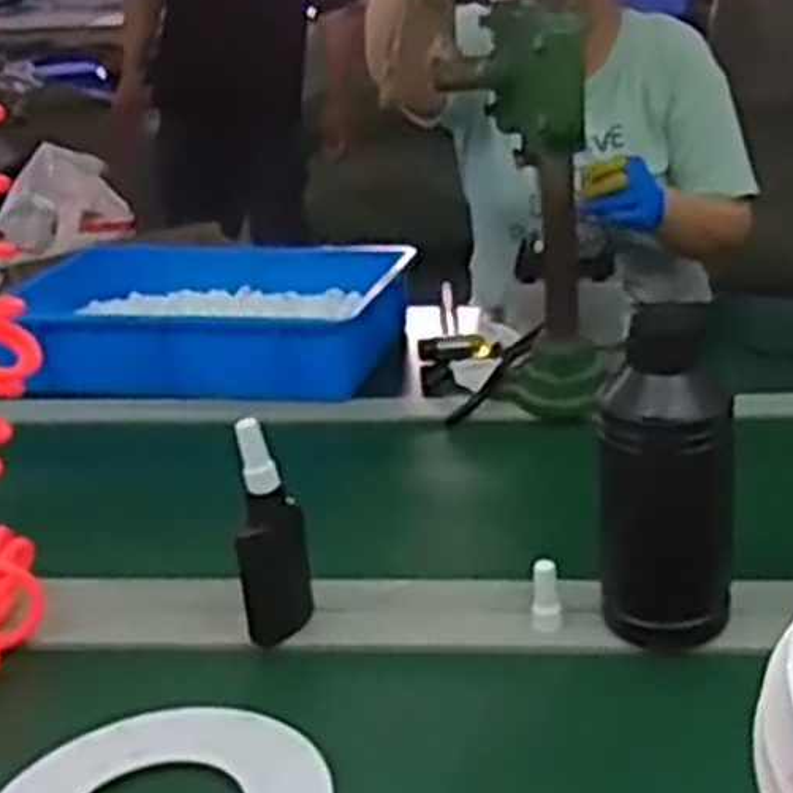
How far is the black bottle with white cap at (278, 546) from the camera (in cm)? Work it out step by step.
Edges: (255, 418), (281, 643)
True size ≈ 15.3 cm
Size in pixels = √((281 - 255)² + (643 - 418)²) = 226 px
Focal length ≈ 1220 px
Depth = focal length · true size / size in pixels = 1220 · 15.3 / 226 = 82.6 cm
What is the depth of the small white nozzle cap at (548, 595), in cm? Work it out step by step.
Edges: (546, 558), (546, 632)
True size ≈ 5.0 cm
Size in pixels = 632 - 558 = 74 px
Depth = focal length · true size / size in pixels = 1220 · 5.0 / 74 = 82.4 cm
